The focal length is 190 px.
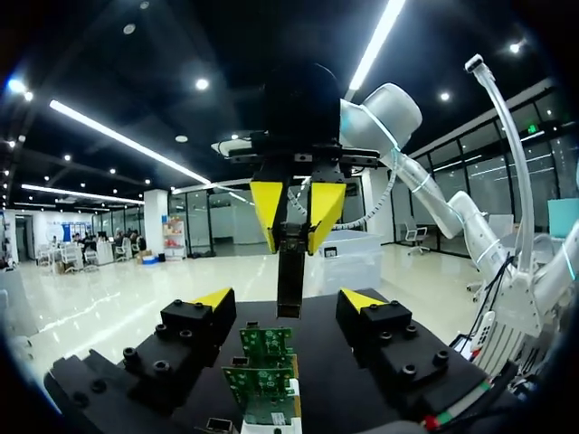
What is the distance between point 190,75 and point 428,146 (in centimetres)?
500.3

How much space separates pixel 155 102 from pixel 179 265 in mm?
4073

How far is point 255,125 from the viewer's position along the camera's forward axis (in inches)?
116.78

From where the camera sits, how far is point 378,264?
2343 millimetres

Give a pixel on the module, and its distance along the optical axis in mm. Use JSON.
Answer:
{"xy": [289, 281], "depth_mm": 105}

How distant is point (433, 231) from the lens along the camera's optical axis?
381.2 cm

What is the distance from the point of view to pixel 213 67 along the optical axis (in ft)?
4.873

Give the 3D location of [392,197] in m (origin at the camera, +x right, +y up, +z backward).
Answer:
(3.181, 0.715, -5.407)

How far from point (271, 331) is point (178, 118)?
320.7 cm

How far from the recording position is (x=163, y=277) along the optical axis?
3.301 meters

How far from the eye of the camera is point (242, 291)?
8.853 ft

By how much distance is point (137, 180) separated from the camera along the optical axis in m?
4.267

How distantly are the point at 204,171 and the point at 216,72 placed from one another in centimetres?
358.7

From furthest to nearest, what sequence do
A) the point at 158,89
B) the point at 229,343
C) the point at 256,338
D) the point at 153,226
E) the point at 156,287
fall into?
1. the point at 153,226
2. the point at 156,287
3. the point at 158,89
4. the point at 229,343
5. the point at 256,338

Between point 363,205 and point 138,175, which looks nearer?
point 138,175

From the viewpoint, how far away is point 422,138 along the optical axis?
132.67 inches

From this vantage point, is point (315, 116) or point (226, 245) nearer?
point (315, 116)

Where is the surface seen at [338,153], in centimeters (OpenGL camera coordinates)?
(4.1, 5.9, -15.6)
